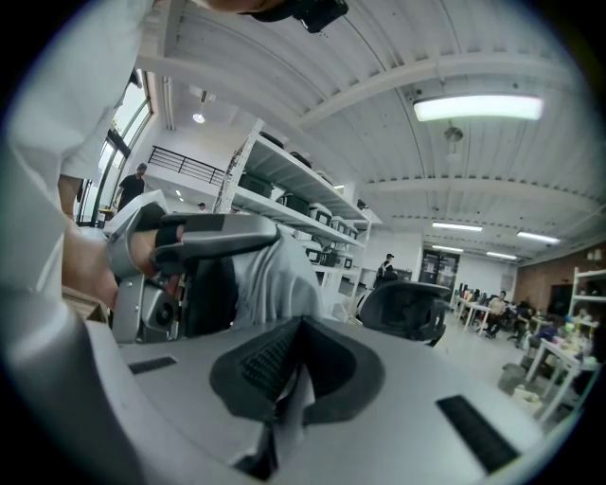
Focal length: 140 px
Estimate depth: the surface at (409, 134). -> 52.9 in
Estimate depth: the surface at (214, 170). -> 204.6 in
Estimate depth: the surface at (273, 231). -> 4.9 in
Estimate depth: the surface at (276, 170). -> 50.8 in
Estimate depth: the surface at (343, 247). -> 96.2 in
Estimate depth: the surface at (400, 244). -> 185.1 in
